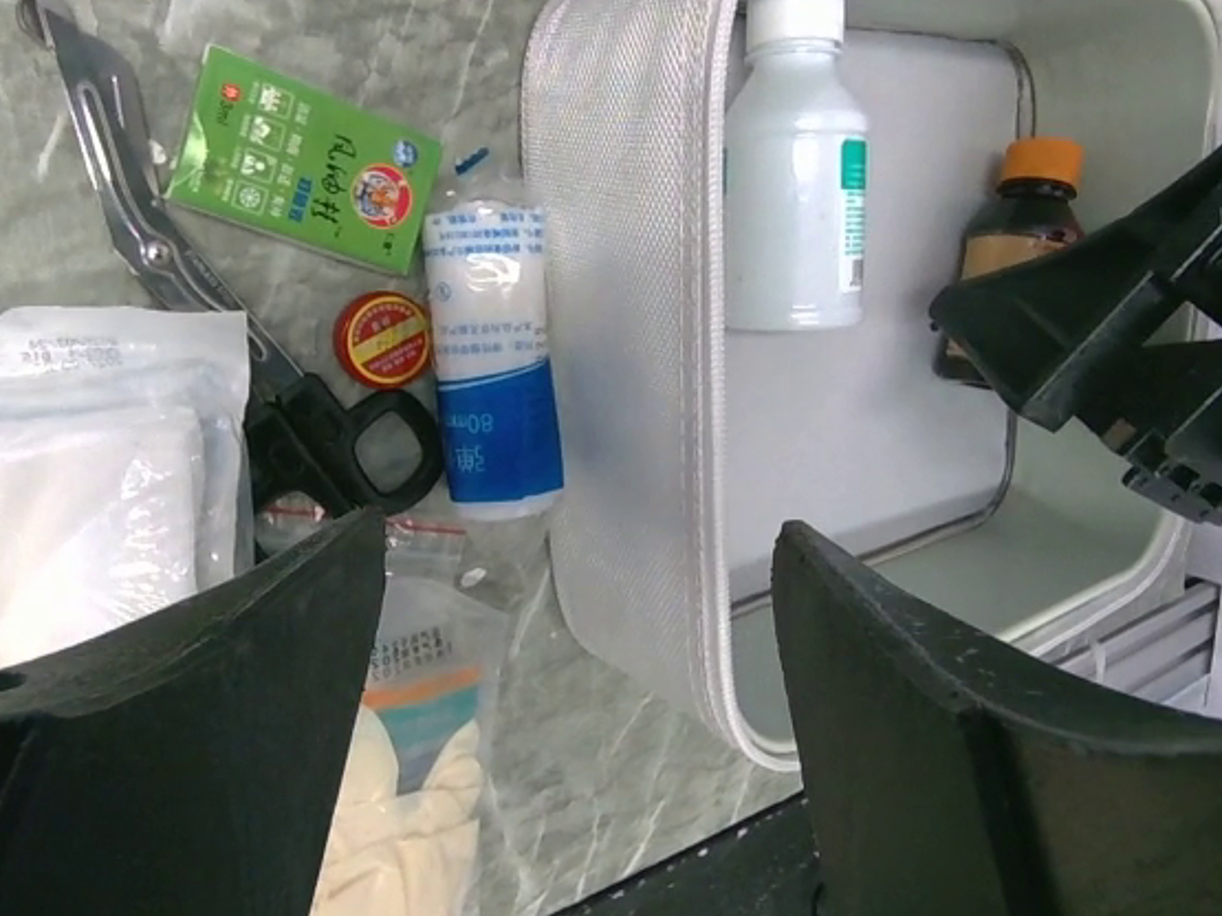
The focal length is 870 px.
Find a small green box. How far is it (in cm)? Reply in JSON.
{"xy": [289, 161], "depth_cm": 19.8}
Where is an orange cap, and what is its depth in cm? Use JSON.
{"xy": [1033, 157], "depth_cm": 33.7}
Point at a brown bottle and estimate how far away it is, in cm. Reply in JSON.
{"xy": [1027, 223], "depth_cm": 33.4}
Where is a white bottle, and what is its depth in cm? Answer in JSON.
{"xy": [798, 128], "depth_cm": 24.6}
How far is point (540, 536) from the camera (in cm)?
27.6
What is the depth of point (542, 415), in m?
0.232
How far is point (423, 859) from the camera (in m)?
0.262
